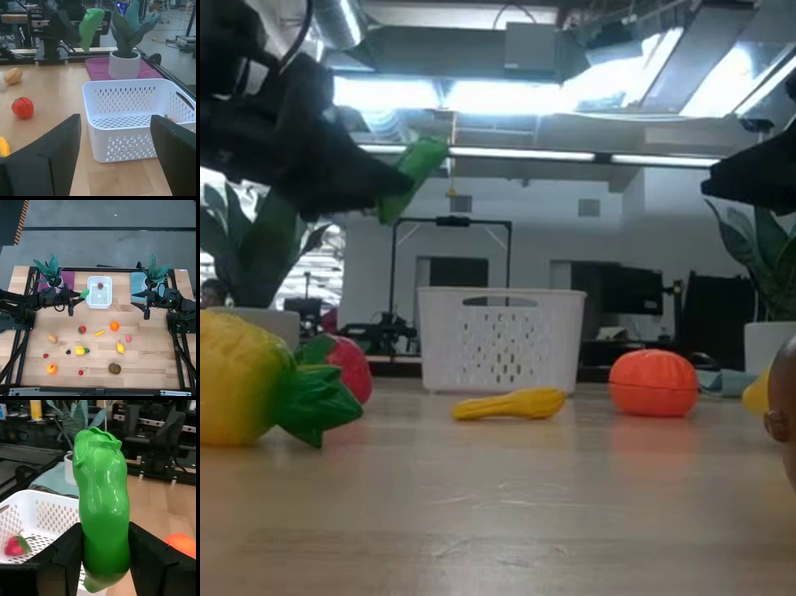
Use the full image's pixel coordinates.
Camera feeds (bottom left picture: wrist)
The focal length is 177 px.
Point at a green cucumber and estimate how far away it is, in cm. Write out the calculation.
Position in the image: (100, 493)
Edges: (79, 511), (129, 506)
Size in the image = √((129 − 79)² + (511 − 506)²) = 50 px
Physical size ≈ 2.5 cm
Distance from the camera = focal length × physical size ÷ size in the image = 177 × 2.5 ÷ 50 = 8.8 cm
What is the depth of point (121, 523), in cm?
8.3
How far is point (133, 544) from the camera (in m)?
0.085
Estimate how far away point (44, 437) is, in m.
3.376
